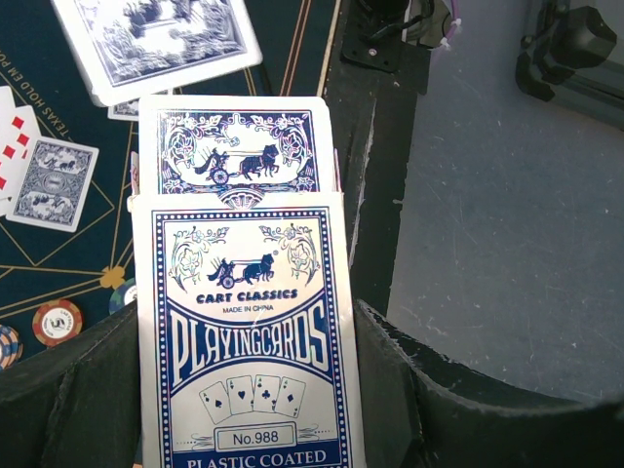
| object length the blue-backed card @ 48,202 | 9 centimeters. |
| the blue-backed card @ 48,202 measured width | 6 centimeters. |
| the blue-backed card @ 48,202 camera distance | 39 centimeters. |
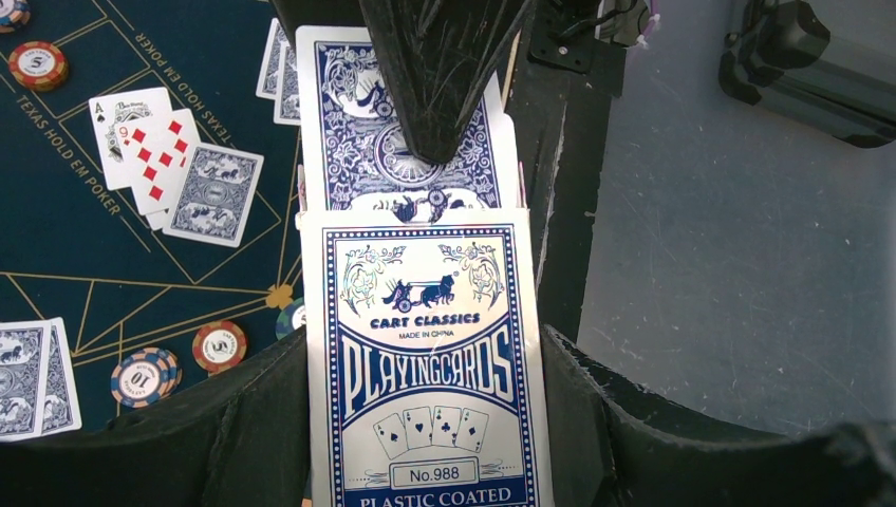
| the blue-backed card @ 212,205 camera distance | 39 centimeters. |
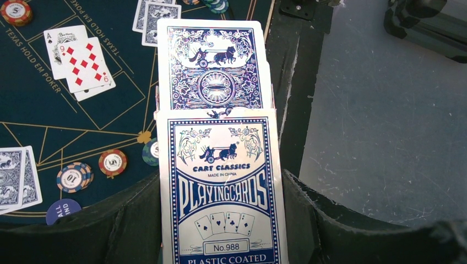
| the blue-backed card @ 215,76 camera distance | 14 centimeters. |
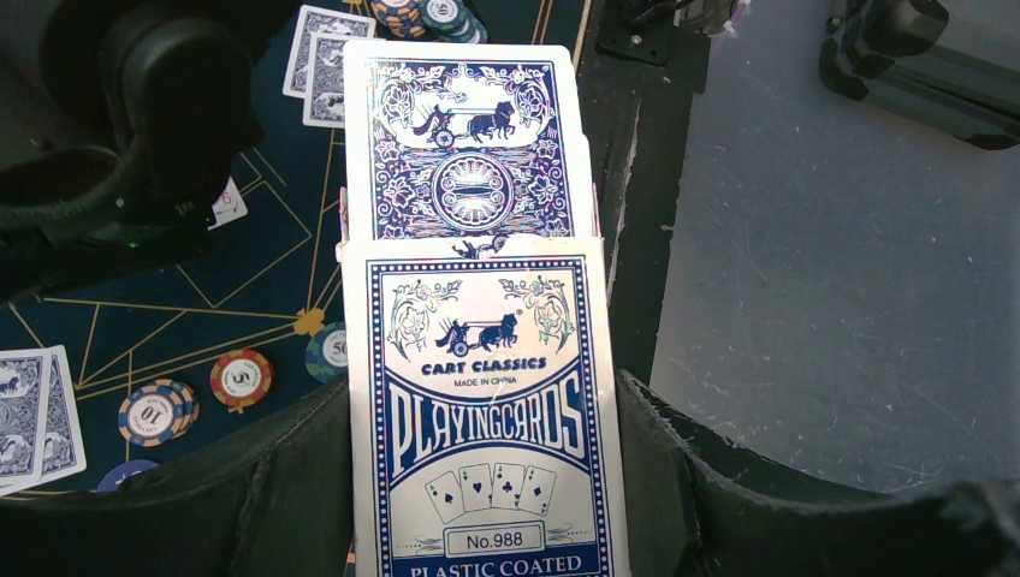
| the blue-backed card @ 469,167 camera distance | 14 centimeters. |
